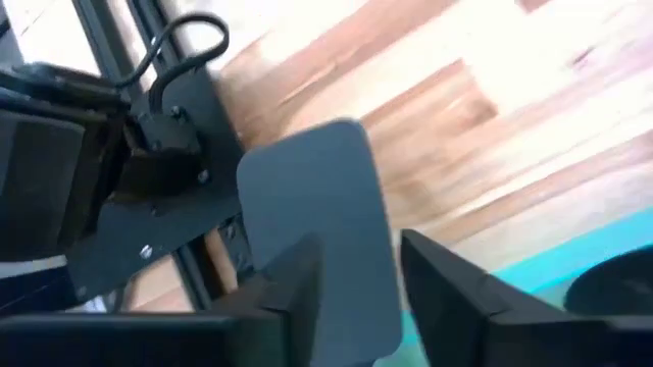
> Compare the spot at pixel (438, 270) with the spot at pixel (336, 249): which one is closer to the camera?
spot at pixel (438, 270)
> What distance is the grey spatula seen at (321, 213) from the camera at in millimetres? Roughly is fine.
168
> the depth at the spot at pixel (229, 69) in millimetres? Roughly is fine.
264
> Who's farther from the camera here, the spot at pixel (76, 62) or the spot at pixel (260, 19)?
spot at pixel (76, 62)
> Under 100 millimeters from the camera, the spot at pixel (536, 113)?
no
